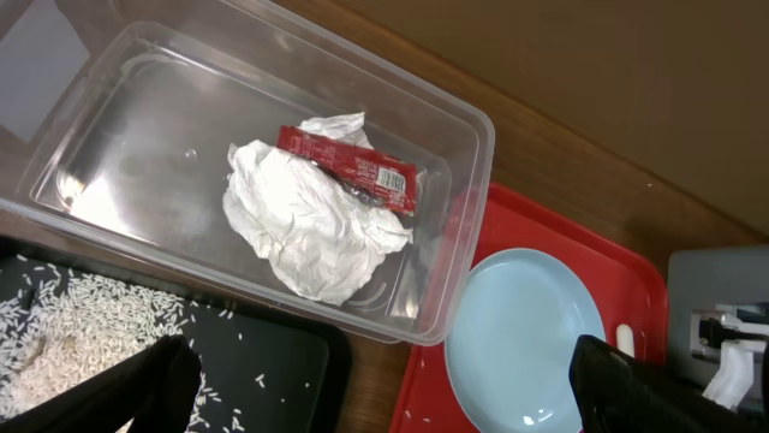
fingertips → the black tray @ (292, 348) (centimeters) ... 24.4
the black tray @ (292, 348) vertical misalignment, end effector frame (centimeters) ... 16.2 down
